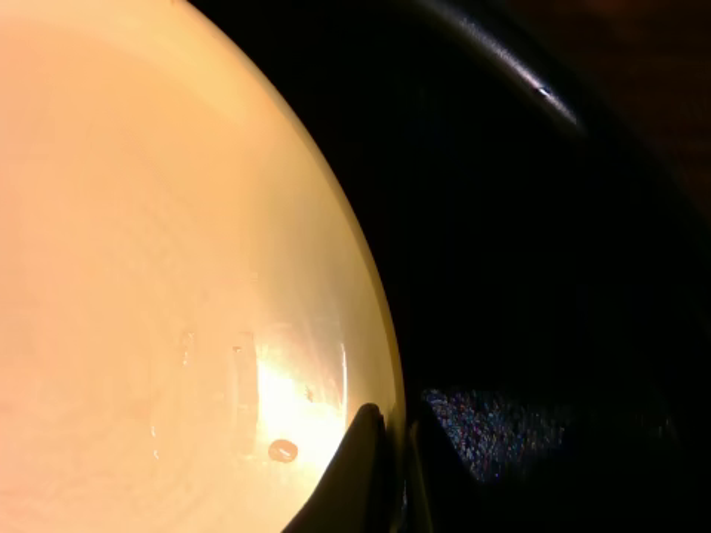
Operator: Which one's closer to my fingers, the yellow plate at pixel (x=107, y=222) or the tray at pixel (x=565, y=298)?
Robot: Measured against the yellow plate at pixel (x=107, y=222) and the tray at pixel (x=565, y=298), the gripper tips sit closer to the tray.
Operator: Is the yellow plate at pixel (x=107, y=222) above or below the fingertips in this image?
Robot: The yellow plate at pixel (x=107, y=222) appears above the fingertips in the image.
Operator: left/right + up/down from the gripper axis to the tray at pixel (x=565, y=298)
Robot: The sideways and vertical offset from the gripper's axis to the tray at pixel (x=565, y=298) is 38 mm right and 23 mm up.
